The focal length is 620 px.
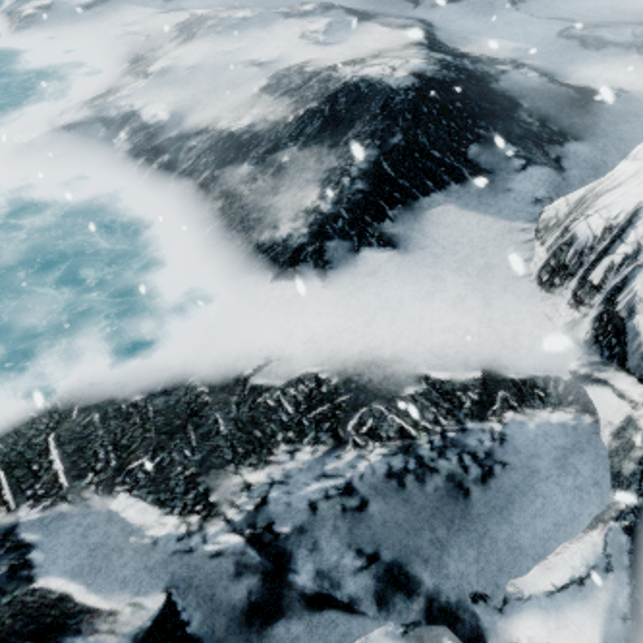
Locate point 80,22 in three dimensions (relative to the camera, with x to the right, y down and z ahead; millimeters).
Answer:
(-4684, -5711, 12370)

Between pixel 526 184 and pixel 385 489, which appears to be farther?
pixel 526 184

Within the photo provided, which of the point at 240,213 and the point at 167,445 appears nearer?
the point at 167,445

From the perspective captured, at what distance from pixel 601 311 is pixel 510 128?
2.82m

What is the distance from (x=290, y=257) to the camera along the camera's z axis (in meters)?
5.74

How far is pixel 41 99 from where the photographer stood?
9.84 m

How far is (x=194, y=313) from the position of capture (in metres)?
5.57

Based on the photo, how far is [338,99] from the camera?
6947mm

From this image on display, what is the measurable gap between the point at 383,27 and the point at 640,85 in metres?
3.54

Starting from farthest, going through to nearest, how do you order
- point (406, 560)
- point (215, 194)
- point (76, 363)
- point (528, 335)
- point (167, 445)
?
point (215, 194), point (76, 363), point (528, 335), point (167, 445), point (406, 560)

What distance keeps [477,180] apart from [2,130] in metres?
6.78

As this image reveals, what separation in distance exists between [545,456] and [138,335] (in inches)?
138

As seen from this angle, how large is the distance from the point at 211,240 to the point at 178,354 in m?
1.56

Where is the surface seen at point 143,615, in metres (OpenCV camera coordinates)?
(-0.87, 1.44, 2.88)

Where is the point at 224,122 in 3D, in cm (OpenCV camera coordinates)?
(-116, -233, 756)

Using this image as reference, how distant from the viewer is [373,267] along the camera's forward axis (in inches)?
220

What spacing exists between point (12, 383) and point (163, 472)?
7.46 ft

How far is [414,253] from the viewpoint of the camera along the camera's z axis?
566cm

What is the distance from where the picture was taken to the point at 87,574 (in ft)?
9.85

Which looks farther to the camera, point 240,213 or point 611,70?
point 611,70

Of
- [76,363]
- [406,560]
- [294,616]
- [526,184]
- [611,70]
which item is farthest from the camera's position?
[611,70]

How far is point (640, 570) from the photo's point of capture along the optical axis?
3.32m

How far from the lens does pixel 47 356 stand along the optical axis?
17.6 feet
